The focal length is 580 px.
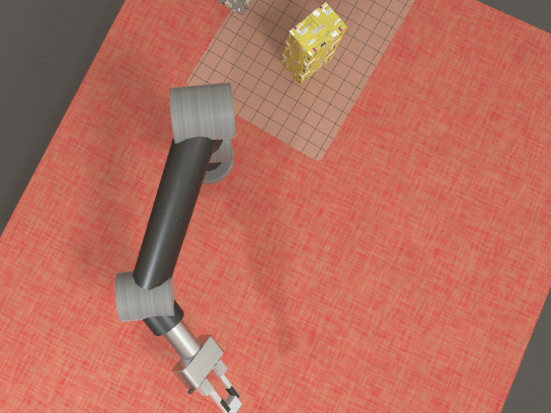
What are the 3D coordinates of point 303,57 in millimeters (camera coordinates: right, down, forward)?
(56, -306, 1192)

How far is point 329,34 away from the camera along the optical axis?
1.165 m

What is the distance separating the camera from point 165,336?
1.024 meters

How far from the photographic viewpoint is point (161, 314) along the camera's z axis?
3.254 ft

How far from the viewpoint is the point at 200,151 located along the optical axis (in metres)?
0.895

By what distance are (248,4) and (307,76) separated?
22.0 cm

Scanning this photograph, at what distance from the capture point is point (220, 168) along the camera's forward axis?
49.08 inches

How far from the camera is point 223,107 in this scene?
86.5 centimetres

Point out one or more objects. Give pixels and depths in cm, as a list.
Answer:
- box [312, 43]: 116.0 cm

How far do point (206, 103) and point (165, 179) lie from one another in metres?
0.143

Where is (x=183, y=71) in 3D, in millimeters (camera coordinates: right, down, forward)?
(-209, -308, 1304)

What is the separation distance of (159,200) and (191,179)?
0.221ft

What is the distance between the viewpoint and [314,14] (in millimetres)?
1168

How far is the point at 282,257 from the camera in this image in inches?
49.97
